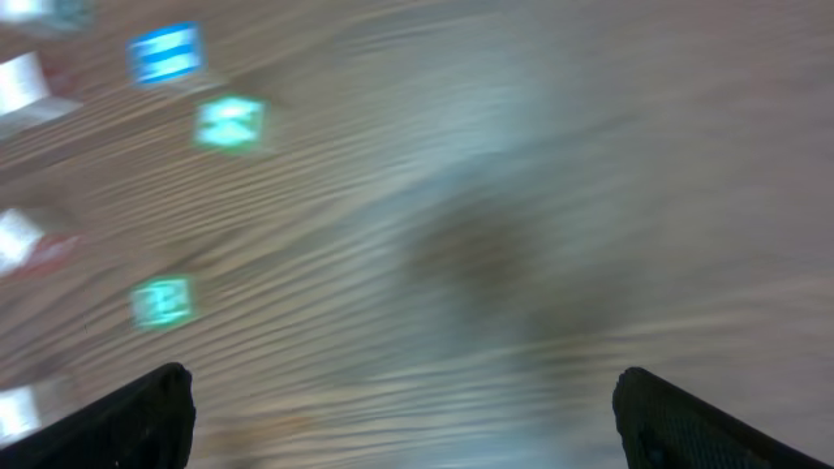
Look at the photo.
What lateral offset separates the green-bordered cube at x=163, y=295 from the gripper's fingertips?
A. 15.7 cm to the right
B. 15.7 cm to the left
B

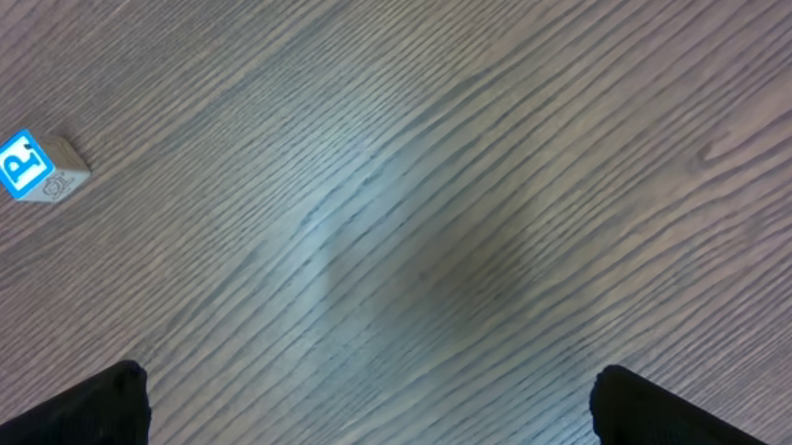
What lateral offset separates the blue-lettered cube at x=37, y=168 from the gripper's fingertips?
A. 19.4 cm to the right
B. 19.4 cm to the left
B

